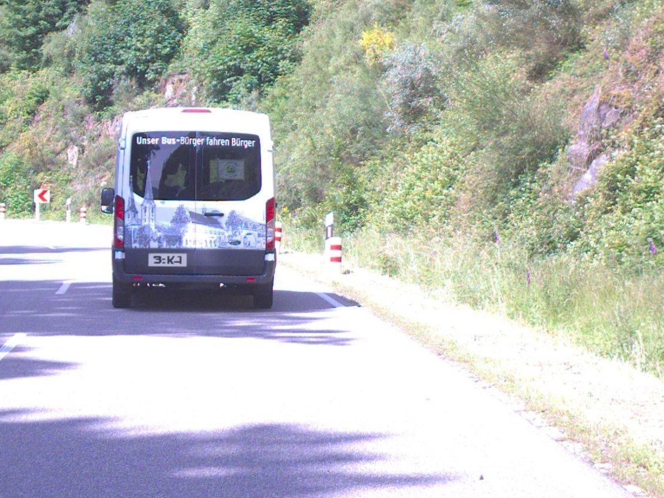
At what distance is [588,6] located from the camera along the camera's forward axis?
37.7 metres

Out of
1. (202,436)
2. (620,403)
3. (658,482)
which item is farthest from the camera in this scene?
(620,403)

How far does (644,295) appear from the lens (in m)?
22.8

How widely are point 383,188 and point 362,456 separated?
43120mm

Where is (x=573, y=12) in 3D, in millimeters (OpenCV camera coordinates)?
(4562, -4432, 38615)

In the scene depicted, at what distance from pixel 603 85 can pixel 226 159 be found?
44.3 ft

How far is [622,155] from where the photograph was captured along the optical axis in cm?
3059

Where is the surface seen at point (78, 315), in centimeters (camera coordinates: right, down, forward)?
(-293, 76, 2351)

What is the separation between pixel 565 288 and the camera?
985 inches

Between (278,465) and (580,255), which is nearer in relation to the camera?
(278,465)

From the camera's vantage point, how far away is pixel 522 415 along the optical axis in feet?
44.6

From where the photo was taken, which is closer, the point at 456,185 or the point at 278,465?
the point at 278,465

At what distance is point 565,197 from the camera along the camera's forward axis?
108ft

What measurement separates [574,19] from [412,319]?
615 inches

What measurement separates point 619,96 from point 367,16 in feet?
146

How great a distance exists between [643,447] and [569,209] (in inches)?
677

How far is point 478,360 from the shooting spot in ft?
59.1

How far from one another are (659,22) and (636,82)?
6.30 ft

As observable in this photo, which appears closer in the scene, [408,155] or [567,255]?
[567,255]

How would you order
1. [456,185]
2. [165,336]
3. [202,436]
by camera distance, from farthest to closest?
[456,185] → [165,336] → [202,436]

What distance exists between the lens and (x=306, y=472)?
428 inches

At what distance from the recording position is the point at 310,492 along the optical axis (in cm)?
1018

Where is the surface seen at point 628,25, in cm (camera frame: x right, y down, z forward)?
(537, -402, 3707)
